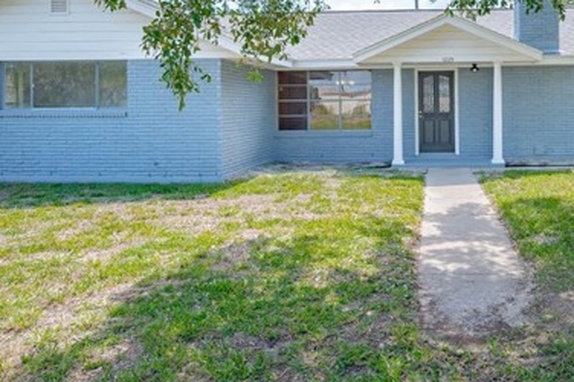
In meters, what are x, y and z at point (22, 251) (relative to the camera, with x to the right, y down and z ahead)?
(-2.87, 0.61, 7.31)

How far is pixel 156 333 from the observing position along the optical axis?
15.2 feet

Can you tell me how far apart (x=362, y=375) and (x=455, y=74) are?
38.8 ft

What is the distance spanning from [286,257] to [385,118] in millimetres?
9107

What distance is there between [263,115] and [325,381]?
38.2 feet

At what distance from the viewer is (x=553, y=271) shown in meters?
5.28

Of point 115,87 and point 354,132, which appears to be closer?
point 115,87

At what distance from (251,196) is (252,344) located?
6.11 meters

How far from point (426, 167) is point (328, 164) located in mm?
2561

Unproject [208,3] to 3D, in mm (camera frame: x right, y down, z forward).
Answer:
(-667, -1675, 5205)

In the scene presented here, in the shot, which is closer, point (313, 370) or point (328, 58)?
point (313, 370)

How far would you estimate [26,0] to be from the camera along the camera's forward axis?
1259cm

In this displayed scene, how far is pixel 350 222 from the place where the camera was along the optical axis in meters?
7.81

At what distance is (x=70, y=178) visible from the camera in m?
13.2

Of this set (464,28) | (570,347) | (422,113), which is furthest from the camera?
(422,113)

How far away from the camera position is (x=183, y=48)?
5.04 m

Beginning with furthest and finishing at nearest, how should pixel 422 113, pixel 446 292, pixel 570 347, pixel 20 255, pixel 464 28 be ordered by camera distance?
pixel 422 113 → pixel 464 28 → pixel 20 255 → pixel 446 292 → pixel 570 347

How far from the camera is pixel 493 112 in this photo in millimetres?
13437

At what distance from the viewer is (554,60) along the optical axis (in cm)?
1293

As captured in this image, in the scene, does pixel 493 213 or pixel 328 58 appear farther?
pixel 328 58

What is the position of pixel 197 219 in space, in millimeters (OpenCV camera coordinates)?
(-1172, 348, 8654)

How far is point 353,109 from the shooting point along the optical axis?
1499 centimetres

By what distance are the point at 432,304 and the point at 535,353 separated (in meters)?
1.14
